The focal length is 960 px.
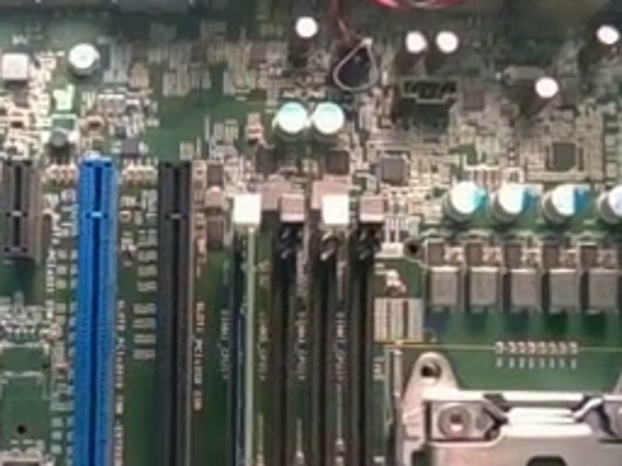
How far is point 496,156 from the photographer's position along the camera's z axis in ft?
0.88

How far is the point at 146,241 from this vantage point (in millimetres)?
253

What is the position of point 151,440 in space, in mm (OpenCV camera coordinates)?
(-42, 55, 245)

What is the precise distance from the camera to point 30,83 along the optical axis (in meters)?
0.26

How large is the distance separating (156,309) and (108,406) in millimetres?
28

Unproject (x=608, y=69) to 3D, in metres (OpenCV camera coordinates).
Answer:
(0.080, -0.044, 0.275)

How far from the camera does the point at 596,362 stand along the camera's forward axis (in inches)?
10.27

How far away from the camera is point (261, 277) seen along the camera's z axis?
0.830ft

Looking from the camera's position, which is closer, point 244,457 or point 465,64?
point 244,457

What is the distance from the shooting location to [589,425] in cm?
25.2

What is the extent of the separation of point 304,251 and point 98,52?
0.256ft

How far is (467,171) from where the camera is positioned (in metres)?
0.27

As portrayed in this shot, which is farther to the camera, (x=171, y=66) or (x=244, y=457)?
(x=171, y=66)

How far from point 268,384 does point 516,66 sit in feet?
0.35

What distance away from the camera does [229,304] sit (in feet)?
0.83

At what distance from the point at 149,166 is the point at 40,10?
0.05m

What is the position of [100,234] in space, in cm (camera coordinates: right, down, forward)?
(-5.4, 0.0, 24.5)

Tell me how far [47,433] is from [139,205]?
65 mm

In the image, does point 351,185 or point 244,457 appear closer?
point 244,457

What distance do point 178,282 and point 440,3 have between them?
0.10 metres

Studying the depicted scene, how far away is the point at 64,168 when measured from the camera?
0.833ft
